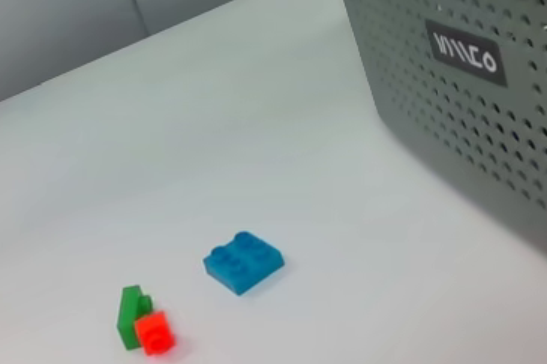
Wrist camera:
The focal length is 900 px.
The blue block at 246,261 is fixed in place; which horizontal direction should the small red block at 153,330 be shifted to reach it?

right

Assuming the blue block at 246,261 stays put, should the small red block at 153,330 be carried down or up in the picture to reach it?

up

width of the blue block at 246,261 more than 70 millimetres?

nope

